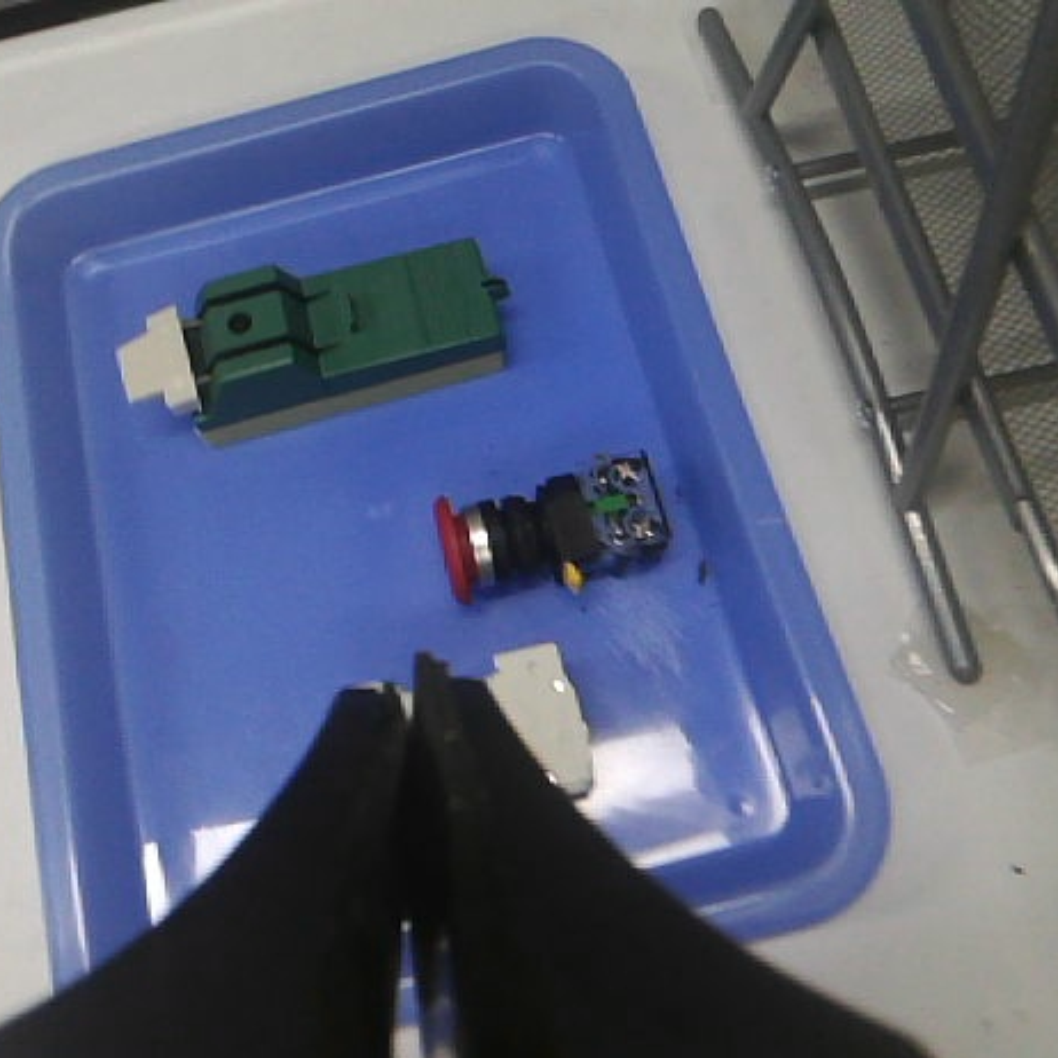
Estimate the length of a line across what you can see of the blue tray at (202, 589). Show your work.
Physical span ≈ 26.1 cm
Edge pixels: (10, 560), (766, 474)
Apparent span = √((766 - 10)² + (560 - 474)²) = 761 px
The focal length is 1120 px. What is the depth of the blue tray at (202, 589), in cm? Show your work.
Distance from the camera = focal length · physical span / apparent span = 1120 · 26.1 / 761 = 38.4 cm
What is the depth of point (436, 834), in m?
0.095
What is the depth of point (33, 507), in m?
0.404
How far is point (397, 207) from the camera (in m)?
0.456
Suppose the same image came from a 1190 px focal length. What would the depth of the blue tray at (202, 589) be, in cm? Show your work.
Distance from the camera = focal length · physical span / apparent span = 1190 · 26.1 / 761 = 40.8 cm
